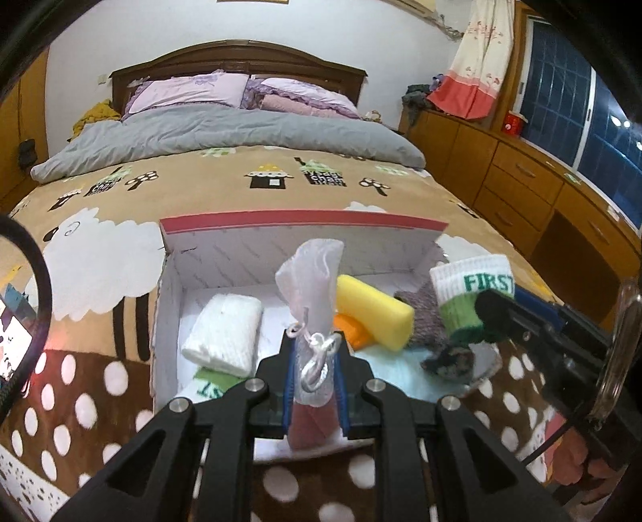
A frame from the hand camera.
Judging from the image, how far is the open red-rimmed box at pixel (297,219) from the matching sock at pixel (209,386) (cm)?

14.4cm.

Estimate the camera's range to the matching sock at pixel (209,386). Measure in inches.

5.7in.

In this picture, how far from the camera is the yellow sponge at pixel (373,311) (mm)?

182mm.

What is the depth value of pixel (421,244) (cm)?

25.5cm.

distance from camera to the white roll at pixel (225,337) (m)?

0.167m.

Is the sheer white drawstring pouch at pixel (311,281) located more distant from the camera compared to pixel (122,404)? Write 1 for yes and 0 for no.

0

